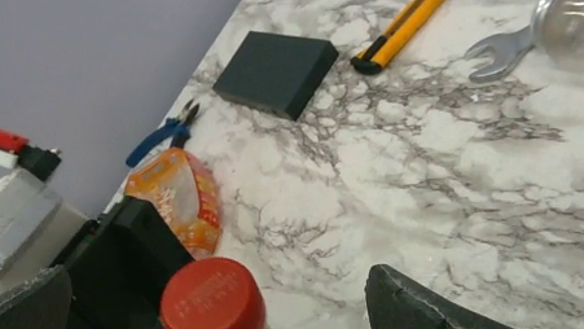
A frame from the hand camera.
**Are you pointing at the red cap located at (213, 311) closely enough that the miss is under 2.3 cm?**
no

